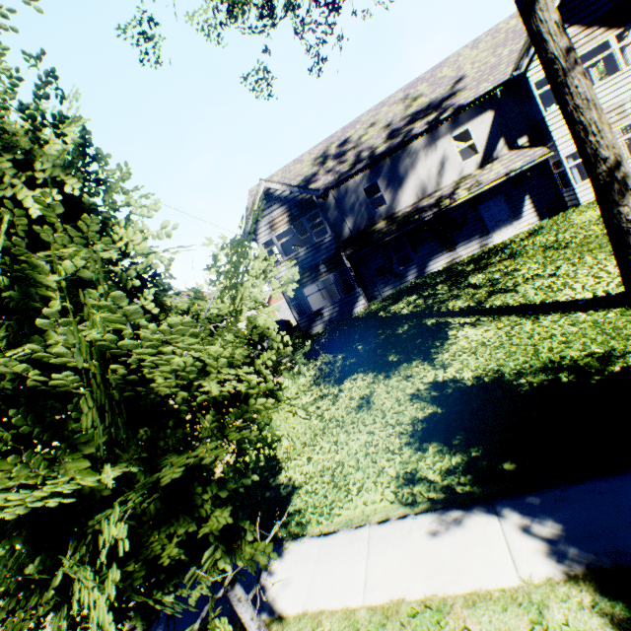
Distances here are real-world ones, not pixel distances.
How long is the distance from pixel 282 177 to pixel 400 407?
1970cm

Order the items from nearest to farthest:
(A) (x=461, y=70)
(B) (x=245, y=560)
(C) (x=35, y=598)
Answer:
(C) (x=35, y=598) → (B) (x=245, y=560) → (A) (x=461, y=70)

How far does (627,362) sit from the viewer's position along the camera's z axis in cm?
528

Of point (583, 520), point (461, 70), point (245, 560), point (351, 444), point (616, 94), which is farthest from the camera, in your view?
point (461, 70)

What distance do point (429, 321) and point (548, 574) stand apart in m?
8.01

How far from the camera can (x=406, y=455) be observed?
588cm

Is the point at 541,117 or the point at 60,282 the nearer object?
the point at 60,282

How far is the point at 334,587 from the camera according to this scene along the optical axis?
410 centimetres

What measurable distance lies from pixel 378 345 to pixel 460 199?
9567 millimetres

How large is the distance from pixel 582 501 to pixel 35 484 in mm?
5279

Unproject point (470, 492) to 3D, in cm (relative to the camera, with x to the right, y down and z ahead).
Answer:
(220, 251, 447)

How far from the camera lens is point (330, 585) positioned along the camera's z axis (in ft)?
13.6

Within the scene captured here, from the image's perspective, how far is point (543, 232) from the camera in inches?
535

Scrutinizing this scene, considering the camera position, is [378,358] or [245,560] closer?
[245,560]

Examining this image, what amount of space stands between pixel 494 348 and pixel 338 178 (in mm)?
13731

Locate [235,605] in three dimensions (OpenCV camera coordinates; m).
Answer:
(-0.69, 2.50, 2.71)

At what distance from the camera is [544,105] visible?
2138cm

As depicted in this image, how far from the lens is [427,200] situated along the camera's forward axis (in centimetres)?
1669

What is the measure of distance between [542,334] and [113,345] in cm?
823

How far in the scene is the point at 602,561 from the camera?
9.93ft

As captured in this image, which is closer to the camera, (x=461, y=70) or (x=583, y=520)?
(x=583, y=520)

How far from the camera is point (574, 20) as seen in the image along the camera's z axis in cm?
1325

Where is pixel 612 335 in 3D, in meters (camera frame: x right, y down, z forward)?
(5.67, 0.39, 6.02)
